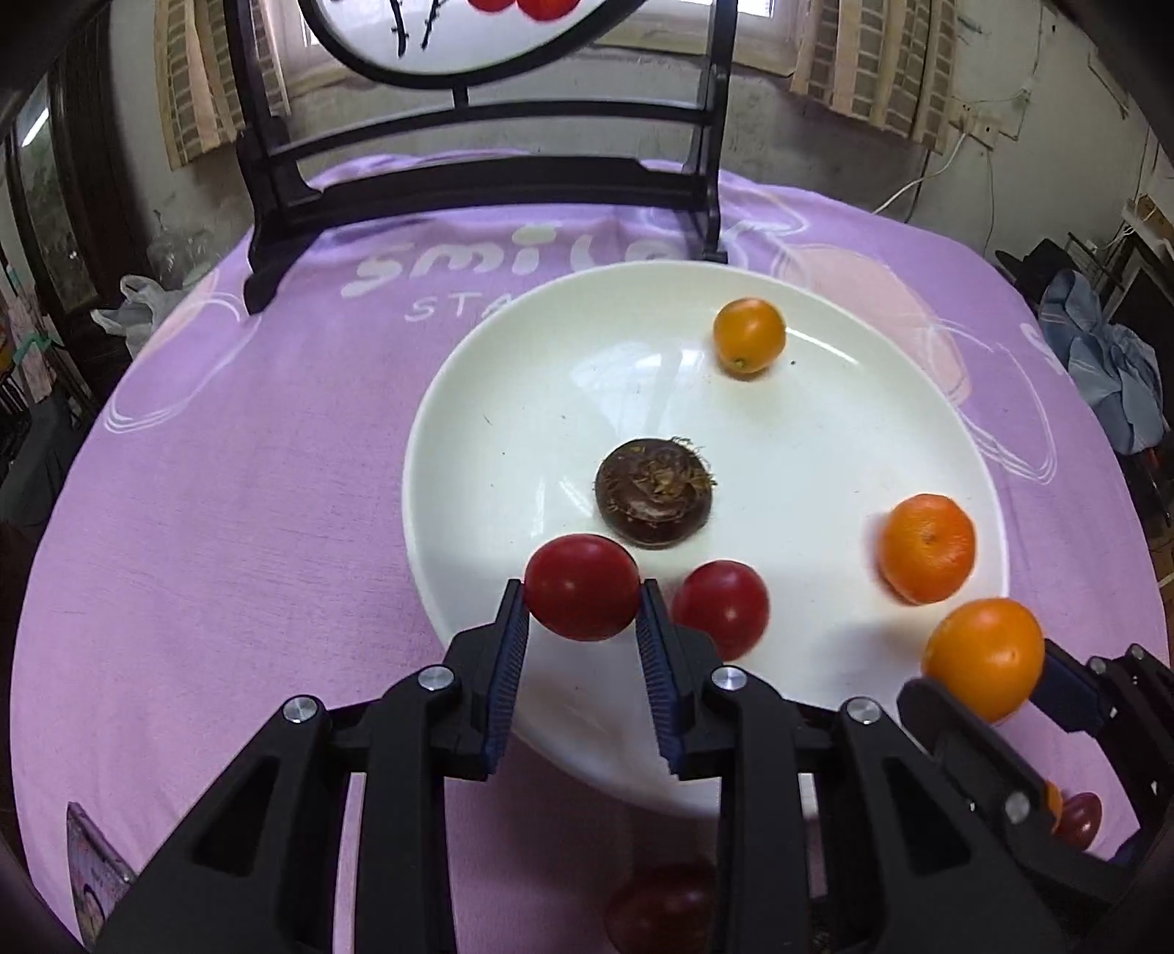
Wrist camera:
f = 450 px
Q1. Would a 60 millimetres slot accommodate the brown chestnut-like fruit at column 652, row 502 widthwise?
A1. yes

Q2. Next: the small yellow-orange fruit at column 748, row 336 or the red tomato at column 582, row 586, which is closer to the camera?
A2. the red tomato

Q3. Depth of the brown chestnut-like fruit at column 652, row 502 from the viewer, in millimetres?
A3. approximately 148 millimetres

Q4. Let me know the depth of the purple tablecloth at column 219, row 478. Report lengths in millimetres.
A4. approximately 178 millimetres

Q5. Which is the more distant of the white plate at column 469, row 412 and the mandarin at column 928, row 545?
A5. the white plate

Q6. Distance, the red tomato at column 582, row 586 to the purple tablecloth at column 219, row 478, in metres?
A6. approximately 0.200 metres

